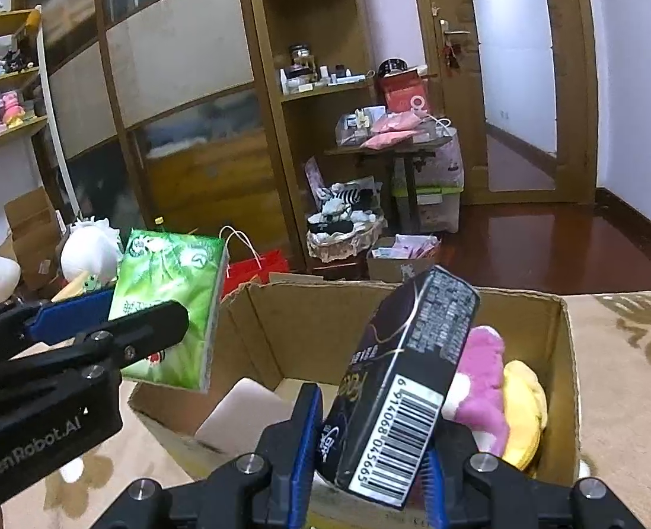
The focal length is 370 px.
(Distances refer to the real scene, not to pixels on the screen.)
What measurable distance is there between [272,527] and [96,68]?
1.786 meters

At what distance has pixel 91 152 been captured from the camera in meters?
1.453

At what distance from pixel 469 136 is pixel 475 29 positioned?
568mm

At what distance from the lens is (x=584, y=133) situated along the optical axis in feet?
4.858

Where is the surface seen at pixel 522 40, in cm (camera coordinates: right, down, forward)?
(92.4, -115.4, 138.5)

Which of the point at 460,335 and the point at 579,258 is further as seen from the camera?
the point at 579,258

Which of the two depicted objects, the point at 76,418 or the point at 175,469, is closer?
the point at 76,418

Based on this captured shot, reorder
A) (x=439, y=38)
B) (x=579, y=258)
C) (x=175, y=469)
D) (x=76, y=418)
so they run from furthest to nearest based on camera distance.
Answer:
(x=439, y=38)
(x=579, y=258)
(x=175, y=469)
(x=76, y=418)

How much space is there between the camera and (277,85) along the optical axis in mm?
1159

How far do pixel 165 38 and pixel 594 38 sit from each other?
197.2 cm

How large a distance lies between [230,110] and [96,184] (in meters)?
0.862

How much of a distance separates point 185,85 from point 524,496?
4.855 ft

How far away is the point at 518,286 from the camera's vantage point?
1153mm

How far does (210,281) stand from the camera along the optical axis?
0.164m

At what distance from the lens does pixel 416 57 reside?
151.4 centimetres

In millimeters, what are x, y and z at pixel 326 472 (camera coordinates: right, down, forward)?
(-1, 52, 82)

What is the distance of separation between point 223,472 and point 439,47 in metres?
1.851

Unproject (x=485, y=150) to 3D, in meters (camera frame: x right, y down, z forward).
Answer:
(0.788, -0.596, 1.669)

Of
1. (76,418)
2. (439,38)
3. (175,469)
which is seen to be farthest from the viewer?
(439,38)

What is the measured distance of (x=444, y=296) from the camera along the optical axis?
0.306 feet

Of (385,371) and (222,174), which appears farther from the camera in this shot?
(222,174)

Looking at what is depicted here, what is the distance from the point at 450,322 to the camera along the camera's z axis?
0.299 ft

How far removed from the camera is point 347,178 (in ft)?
4.898
